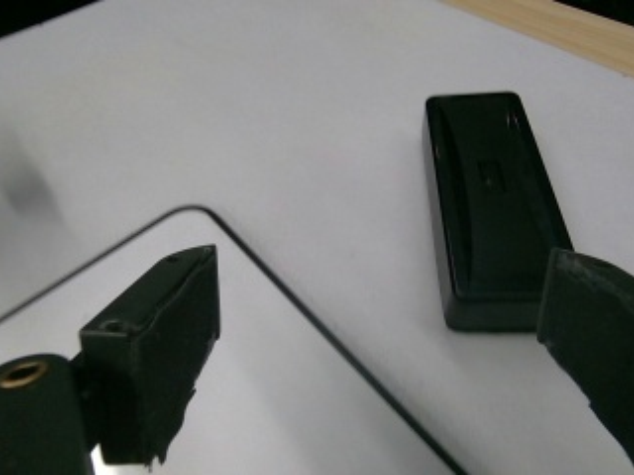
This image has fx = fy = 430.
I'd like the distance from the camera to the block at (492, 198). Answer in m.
roughly 0.179 metres
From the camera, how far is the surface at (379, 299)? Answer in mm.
roughly 189 millimetres
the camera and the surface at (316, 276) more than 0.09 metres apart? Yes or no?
yes
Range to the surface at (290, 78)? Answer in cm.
roughly 30.1 centimetres
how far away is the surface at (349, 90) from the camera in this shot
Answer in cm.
roughly 28.3 centimetres
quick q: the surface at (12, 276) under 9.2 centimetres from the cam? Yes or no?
no
